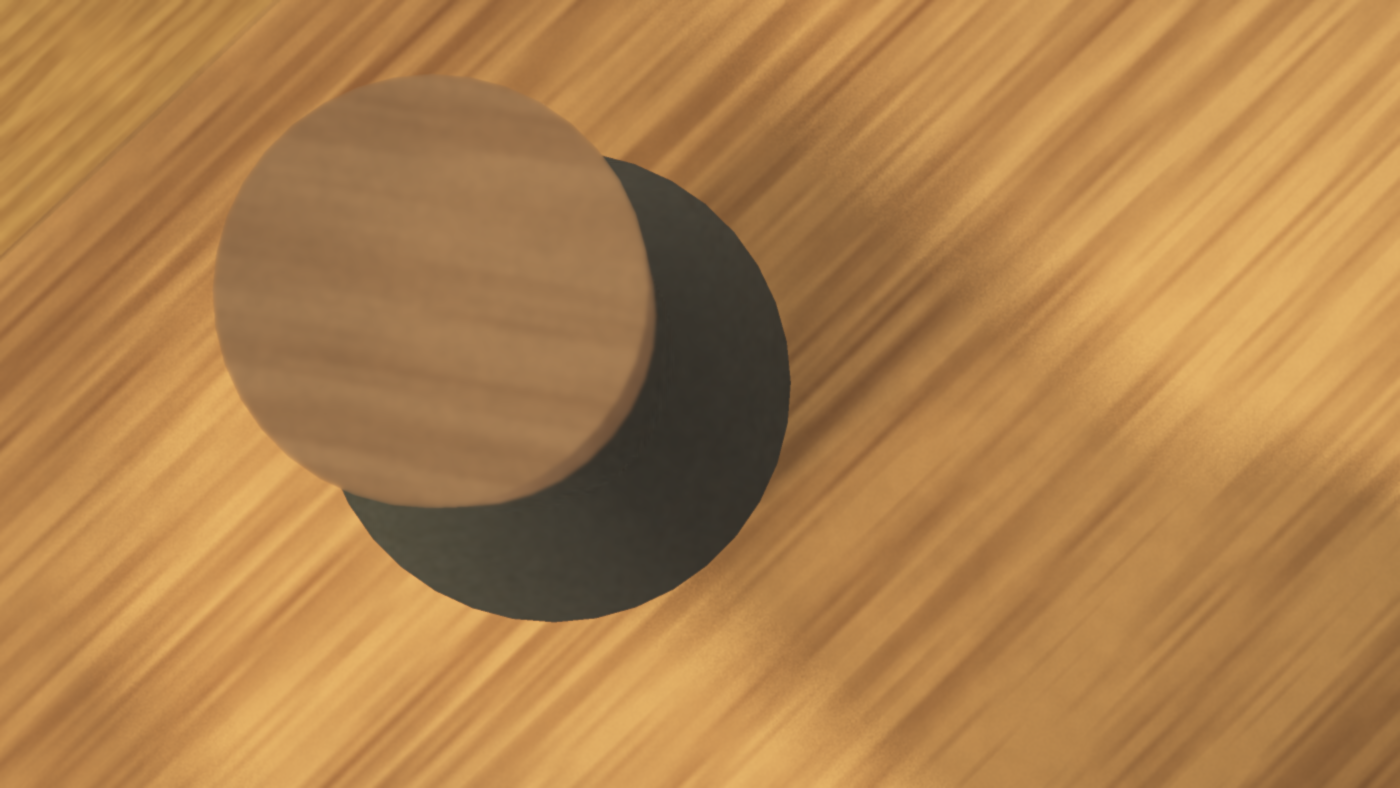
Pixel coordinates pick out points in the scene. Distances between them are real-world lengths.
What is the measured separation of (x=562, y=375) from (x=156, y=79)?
1115 millimetres

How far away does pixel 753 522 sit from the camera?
0.34 m

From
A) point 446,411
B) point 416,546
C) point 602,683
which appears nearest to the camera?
point 446,411

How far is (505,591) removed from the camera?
19.0 centimetres

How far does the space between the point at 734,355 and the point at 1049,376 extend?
0.571 feet

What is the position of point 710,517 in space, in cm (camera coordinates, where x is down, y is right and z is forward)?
(1.5, 0.1, 19.1)

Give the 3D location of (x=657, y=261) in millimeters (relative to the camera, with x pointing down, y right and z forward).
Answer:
(-14, -4, 169)

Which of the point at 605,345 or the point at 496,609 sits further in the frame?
the point at 496,609

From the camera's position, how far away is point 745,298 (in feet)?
0.63

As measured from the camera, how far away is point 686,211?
194 millimetres

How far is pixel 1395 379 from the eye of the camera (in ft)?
1.12

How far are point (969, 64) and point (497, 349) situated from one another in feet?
0.84

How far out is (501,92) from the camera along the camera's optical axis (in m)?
0.11

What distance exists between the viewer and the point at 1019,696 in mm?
337

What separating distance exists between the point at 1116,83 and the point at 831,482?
10.6 cm

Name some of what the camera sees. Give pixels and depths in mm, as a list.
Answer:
- bottle (503, 347): 110 mm

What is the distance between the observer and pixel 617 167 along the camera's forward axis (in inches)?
7.84

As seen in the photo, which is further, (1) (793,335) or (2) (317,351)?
(1) (793,335)
